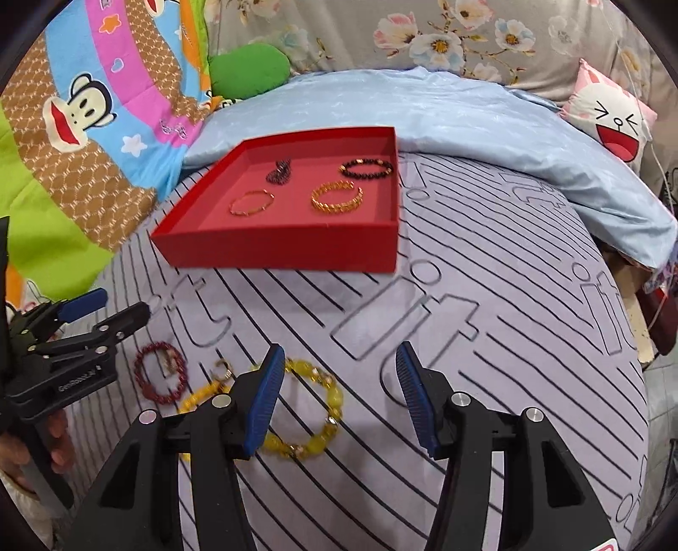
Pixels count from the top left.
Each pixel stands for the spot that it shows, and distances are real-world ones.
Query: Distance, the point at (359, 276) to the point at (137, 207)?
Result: My estimate is 42.0 centimeters.
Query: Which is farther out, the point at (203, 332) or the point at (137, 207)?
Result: The point at (137, 207) is farther.
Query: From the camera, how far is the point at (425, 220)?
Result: That's 24.9 centimeters.
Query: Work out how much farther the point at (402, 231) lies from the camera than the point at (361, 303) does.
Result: The gap is 4.5 centimeters.
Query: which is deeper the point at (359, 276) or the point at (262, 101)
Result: the point at (262, 101)
